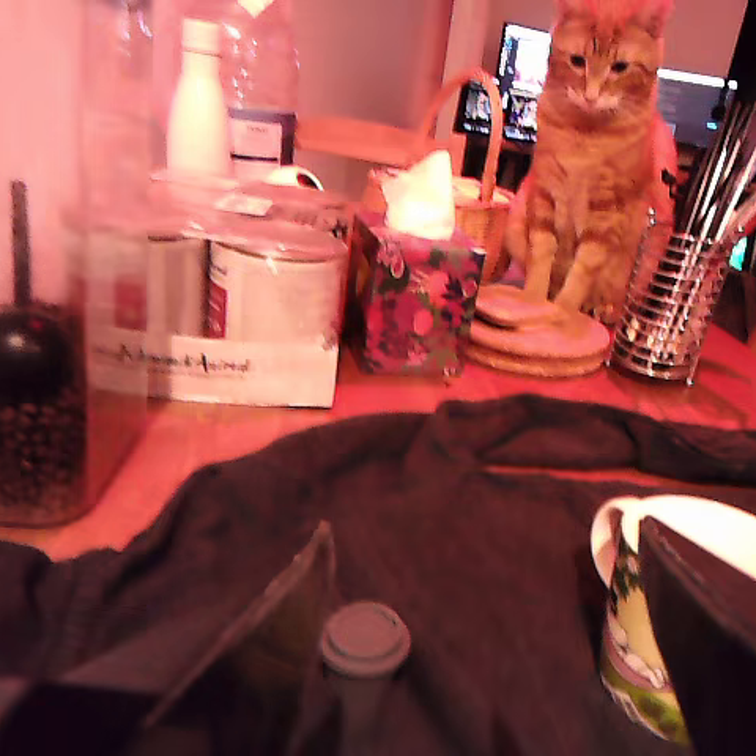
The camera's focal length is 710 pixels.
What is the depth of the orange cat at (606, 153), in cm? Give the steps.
Physical span ≈ 13.6 cm
Edge pixels: (537, 138), (659, 165)
Apparent span = √((659 - 537)² + (165 - 138)²) = 125 px
Distance = focal length · physical span / apparent span = 710 · 13.6 / 125 = 77.2 cm
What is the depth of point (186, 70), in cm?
80.7
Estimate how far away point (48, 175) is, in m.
0.33
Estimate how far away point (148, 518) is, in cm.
40.0
